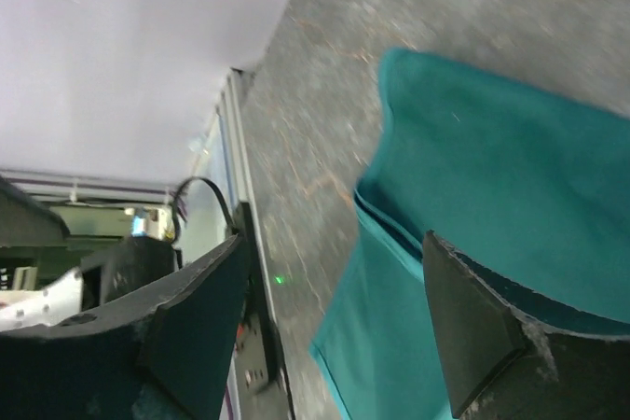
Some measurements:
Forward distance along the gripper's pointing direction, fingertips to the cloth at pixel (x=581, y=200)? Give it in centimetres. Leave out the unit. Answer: 1.3
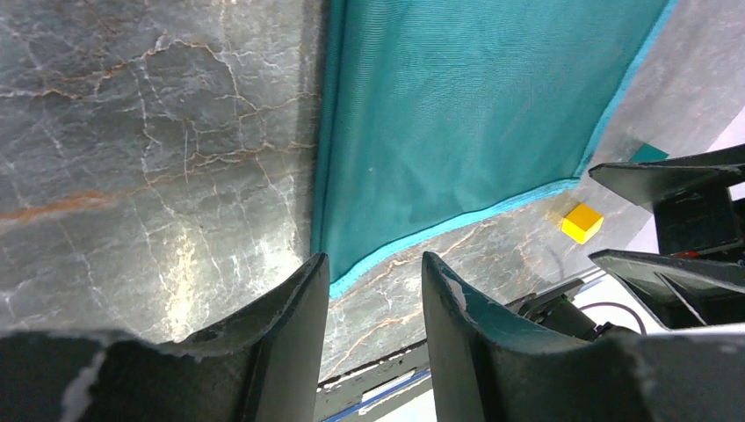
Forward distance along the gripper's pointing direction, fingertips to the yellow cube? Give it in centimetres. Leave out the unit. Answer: 14.3
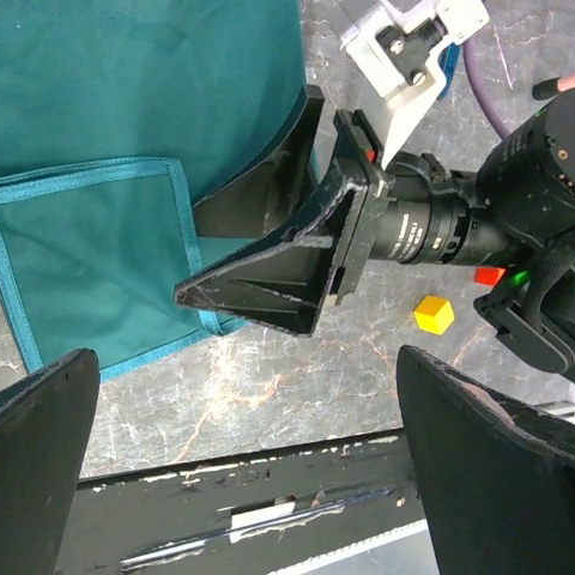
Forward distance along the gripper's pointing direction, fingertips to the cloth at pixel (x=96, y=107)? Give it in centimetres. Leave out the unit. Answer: 19.1
